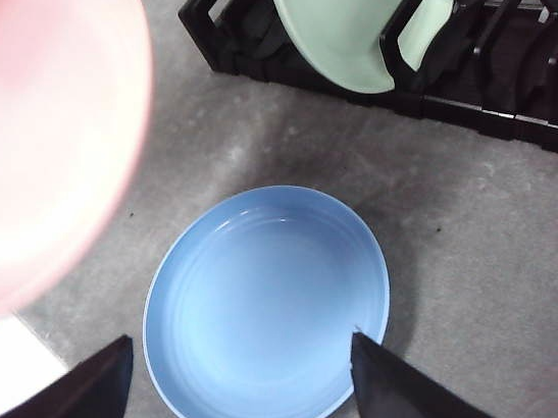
lateral correction for the blue plate seen at (262, 292) = Right: 2 cm.
jaws-to-rack seen at (487, 76) translation = Right: 17 cm, up: 6 cm, forward: 24 cm.
shift to point the jaws at the pink plate seen at (31, 87) = Left: 11 cm, up: 6 cm.
camera-to-pink plate seen at (31, 87) distance = 24 cm.
